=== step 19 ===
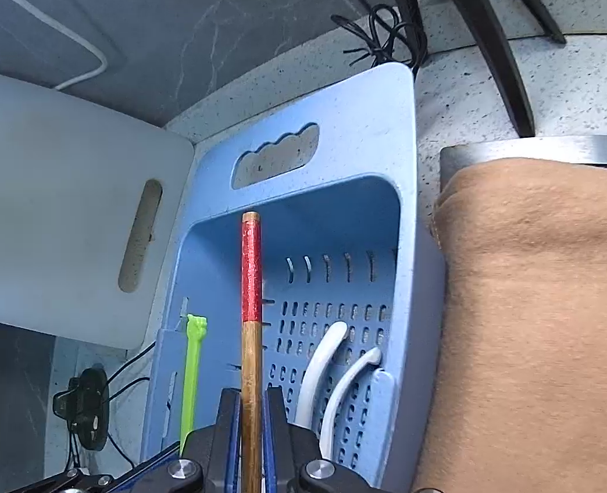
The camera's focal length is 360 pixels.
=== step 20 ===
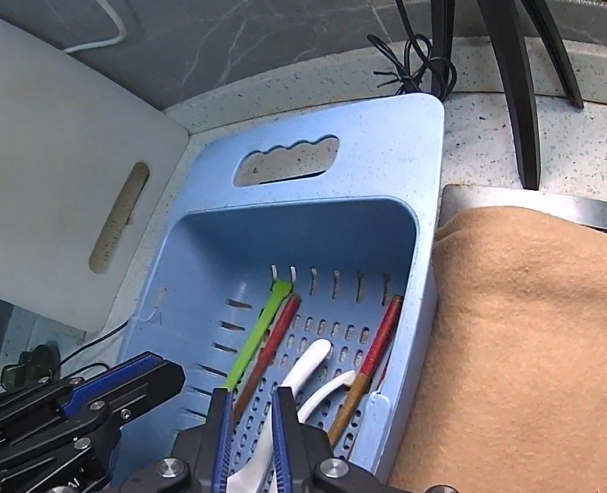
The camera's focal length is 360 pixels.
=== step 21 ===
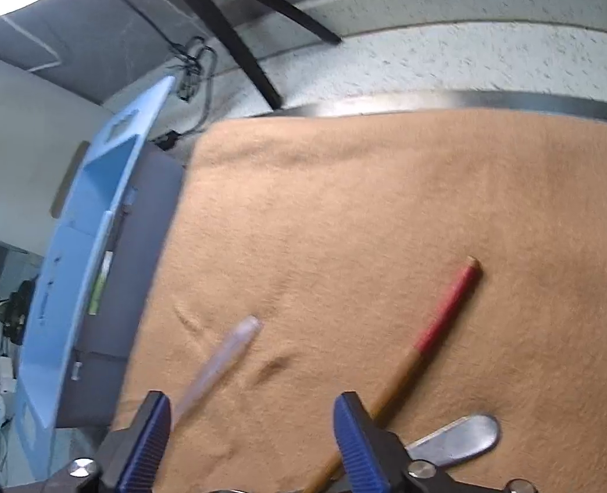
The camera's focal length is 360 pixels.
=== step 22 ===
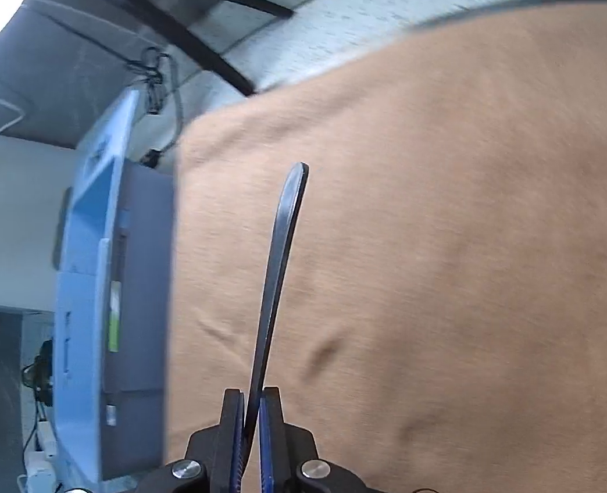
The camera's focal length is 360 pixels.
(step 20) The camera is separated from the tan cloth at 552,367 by 12.2 cm.
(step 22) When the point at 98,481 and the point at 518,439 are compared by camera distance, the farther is the point at 98,481.
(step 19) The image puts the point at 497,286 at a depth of 14.0 cm.
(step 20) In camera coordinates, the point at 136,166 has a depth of 38.9 cm.
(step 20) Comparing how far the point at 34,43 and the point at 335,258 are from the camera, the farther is the point at 34,43.
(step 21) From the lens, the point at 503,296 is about 13.6 cm away.
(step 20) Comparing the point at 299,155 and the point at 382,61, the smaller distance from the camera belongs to the point at 382,61.
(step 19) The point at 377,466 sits 10.0 cm from the camera.
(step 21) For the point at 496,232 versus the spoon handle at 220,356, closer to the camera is the point at 496,232.
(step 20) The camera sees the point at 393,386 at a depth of 11.0 cm.
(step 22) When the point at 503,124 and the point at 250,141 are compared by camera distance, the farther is the point at 250,141.
